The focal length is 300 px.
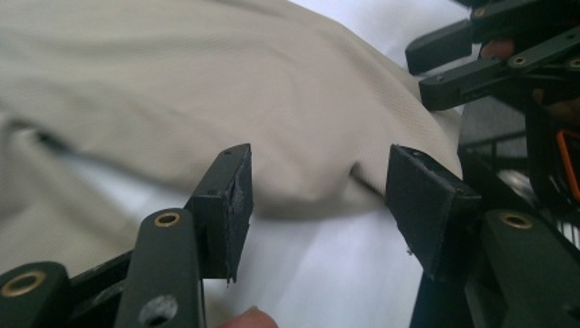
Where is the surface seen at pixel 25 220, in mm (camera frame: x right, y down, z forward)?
(-94, 20, 105)

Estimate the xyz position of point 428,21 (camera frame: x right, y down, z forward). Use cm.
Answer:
(11.3, -11.7, 24.1)

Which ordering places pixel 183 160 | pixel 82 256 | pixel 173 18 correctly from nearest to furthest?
pixel 82 256, pixel 183 160, pixel 173 18

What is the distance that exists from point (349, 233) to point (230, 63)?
11.5cm

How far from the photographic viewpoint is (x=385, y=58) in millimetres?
199

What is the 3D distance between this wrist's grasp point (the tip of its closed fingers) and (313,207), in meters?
0.03

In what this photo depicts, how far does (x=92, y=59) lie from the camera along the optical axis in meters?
0.15

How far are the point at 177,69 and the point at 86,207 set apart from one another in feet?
0.30

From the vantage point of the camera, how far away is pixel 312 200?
135 millimetres

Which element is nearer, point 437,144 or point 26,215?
point 26,215

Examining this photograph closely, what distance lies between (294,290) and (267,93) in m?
0.10

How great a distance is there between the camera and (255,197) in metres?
0.12

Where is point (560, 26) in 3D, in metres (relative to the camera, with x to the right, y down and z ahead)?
(0.158, -0.080, 0.173)

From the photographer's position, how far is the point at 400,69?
19.9 centimetres

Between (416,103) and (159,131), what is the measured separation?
0.459ft

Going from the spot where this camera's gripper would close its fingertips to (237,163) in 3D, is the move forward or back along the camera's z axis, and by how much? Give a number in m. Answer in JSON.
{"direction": "back", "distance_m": 0.022}

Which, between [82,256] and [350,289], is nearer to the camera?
[82,256]

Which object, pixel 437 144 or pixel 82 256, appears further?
pixel 437 144

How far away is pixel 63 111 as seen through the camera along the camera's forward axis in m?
0.13

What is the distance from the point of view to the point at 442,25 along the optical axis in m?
0.24

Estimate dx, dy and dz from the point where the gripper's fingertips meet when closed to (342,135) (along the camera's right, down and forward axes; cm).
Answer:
(1.7, -1.7, 4.2)

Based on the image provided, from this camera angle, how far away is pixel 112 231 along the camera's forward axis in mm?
96

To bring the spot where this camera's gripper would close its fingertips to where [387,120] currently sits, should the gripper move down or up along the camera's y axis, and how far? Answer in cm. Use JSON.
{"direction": "up", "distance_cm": 2.7}

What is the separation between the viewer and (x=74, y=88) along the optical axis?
14.1cm

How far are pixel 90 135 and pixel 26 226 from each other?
0.04 meters

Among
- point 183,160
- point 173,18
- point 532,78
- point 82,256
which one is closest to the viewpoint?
point 82,256

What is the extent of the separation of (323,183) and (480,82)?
0.352ft
